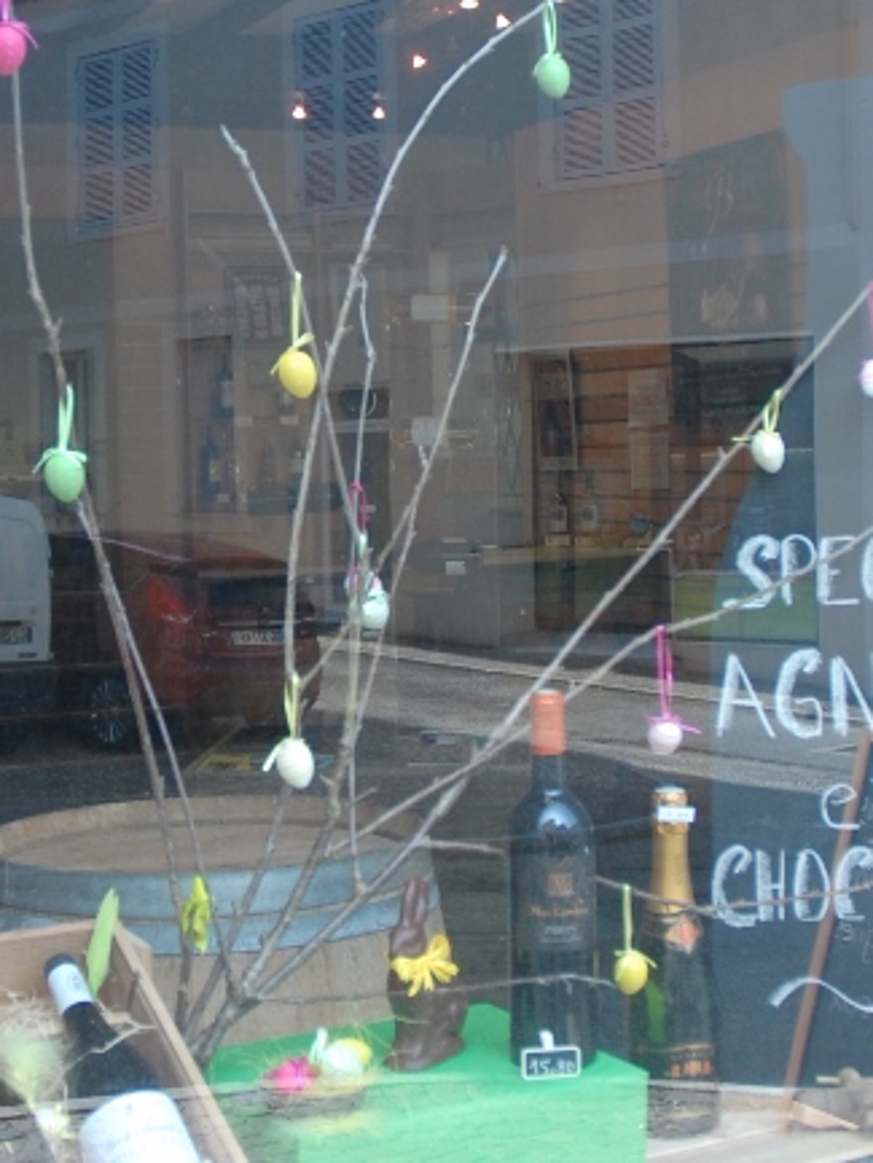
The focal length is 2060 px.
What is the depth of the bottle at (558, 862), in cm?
180.1
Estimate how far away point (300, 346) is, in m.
1.722
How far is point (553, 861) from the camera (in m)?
1.763
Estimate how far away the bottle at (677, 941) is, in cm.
193.4
